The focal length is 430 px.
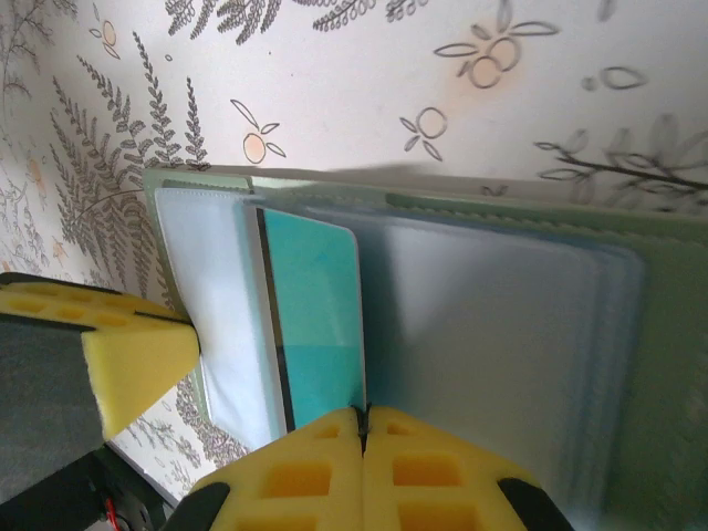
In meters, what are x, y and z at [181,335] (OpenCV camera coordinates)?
(-0.062, 0.025, 0.151)

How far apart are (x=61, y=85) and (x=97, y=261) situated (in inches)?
3.16

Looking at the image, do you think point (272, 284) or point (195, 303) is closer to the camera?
point (272, 284)

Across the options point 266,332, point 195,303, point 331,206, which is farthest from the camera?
point 195,303

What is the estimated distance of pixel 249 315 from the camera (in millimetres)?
132

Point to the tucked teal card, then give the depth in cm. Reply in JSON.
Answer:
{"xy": [315, 321], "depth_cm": 11.0}

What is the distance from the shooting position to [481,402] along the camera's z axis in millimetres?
90

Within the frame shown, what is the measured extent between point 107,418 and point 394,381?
90 mm

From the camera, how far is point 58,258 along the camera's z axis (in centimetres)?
24.8

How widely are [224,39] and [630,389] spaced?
11.6 centimetres

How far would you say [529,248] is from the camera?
73mm

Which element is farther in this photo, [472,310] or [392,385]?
[392,385]

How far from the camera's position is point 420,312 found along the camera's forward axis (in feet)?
0.30

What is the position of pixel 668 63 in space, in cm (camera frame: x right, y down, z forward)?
(4.1, -2.7, 5.7)

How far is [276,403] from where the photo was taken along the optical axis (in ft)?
0.45

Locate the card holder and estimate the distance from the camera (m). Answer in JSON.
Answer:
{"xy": [664, 365], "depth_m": 0.068}

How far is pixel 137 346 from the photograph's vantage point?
0.444ft

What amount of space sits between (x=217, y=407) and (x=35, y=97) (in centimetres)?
16.0

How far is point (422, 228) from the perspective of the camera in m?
0.09
